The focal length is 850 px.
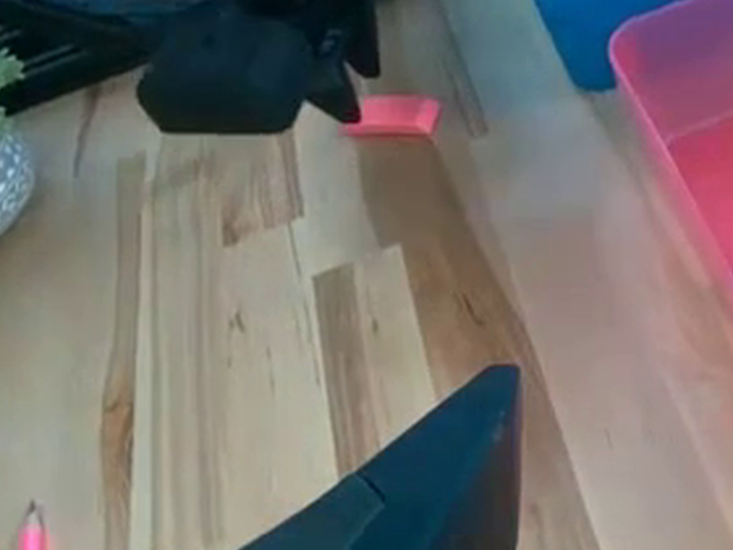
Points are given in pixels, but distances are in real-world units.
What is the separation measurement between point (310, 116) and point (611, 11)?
0.19m

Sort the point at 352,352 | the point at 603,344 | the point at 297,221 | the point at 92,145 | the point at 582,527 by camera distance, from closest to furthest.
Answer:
1. the point at 582,527
2. the point at 603,344
3. the point at 352,352
4. the point at 297,221
5. the point at 92,145

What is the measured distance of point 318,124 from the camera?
47.6 centimetres

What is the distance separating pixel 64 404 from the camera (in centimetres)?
42.4

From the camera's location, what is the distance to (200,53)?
1.085 ft

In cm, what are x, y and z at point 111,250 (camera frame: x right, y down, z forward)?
(-12.7, -1.3, 47.8)

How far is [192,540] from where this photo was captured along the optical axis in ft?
1.16

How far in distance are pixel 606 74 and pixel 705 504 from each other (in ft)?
0.70

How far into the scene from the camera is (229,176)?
18.81 inches

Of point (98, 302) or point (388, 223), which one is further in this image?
point (98, 302)

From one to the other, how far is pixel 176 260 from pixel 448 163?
0.472ft

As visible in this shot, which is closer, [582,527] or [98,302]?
[582,527]

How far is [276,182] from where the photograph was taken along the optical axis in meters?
0.46

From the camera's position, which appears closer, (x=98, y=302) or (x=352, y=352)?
(x=352, y=352)

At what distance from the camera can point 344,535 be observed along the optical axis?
0.07 meters

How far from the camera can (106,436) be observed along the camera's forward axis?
15.86 inches

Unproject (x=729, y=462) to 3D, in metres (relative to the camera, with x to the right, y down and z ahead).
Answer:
(0.126, 0.066, 0.280)

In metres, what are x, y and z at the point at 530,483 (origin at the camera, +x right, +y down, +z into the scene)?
(0.060, 0.076, 0.307)

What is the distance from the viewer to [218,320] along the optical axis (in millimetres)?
417

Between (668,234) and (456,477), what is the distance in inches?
11.74

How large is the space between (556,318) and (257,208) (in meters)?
0.18

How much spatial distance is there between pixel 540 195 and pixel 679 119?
73 mm

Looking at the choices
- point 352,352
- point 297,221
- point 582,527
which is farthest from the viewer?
point 297,221
